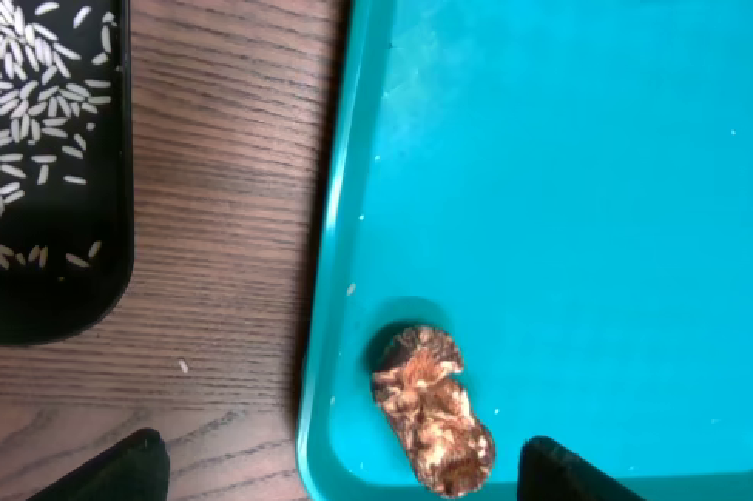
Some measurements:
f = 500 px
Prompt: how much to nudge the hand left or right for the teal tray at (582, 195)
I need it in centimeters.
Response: 9.6 centimetres to the right

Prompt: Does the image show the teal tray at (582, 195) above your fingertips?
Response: Yes

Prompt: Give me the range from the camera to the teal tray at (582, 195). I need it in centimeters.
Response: Roughly 20.2 centimetres

